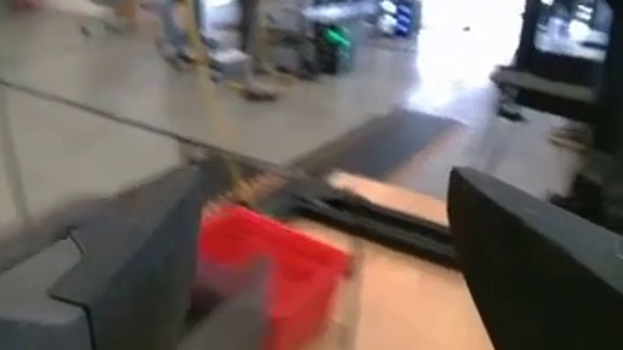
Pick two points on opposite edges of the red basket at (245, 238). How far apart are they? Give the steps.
Actual span ≈ 14.6 cm
Edges: (247, 209), (319, 332)
Apparent span = √((319 − 247)² + (332 − 209)²) = 143 px
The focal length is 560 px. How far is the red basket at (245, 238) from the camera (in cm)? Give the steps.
Depth = focal length × actual span / apparent span = 560 × 14.6 / 143 = 57.2 cm
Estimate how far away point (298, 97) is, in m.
4.760
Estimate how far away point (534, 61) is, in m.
1.138
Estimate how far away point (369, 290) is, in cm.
66.2
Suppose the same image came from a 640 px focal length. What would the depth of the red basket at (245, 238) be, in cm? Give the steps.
Depth = focal length × actual span / apparent span = 640 × 14.6 / 143 = 65.3 cm
